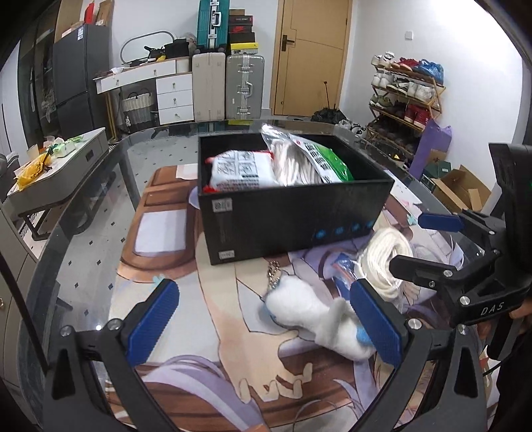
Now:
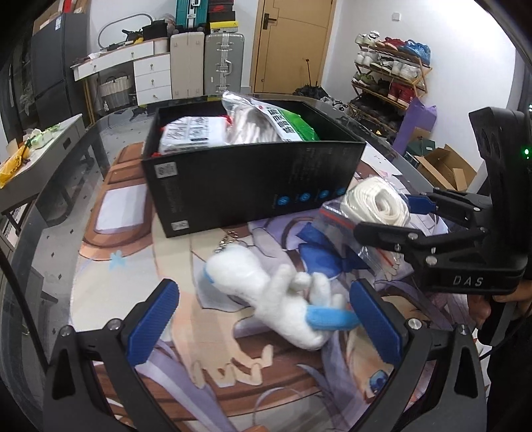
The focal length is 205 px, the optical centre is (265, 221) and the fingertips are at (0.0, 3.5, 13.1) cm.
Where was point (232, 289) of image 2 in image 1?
[295, 321]
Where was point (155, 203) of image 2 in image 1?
[205, 233]
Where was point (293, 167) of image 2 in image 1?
[333, 205]
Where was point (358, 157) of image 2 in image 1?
[387, 194]
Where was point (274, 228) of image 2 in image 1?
[312, 258]
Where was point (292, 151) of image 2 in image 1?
[333, 191]
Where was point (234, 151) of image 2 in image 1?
[286, 191]
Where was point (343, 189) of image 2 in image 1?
[372, 222]
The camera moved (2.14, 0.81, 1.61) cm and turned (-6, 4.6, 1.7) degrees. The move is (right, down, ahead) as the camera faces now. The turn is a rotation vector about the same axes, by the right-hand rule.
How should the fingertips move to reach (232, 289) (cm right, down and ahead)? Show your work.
Same point in image 1: (295, 321)
Lens distortion: too large to triangulate
Estimated depth ~ 11.3 cm
Right of the camera ~ -1.9 cm
Down from the camera ~ 4.0 cm
Offset = (right, down, depth) - fingertips = (-1.9, 4.0, 11.3) - (0.0, 3.5, 13.1) = (-1.9, 0.5, -1.8) cm
Is that point where the fingertips would close? yes
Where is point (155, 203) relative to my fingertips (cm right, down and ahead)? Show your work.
Same point in image 1: (205, 233)
Lens distortion: too large to triangulate
Estimated depth ~ 12.7 cm
Right of the camera ~ -7.6 cm
Down from the camera ~ -1.2 cm
Offset = (right, down, depth) - fingertips = (-7.6, -1.2, 12.7) - (0.0, 3.5, 13.1) = (-7.6, -4.7, -0.4) cm
Is that point where the fingertips would close? no
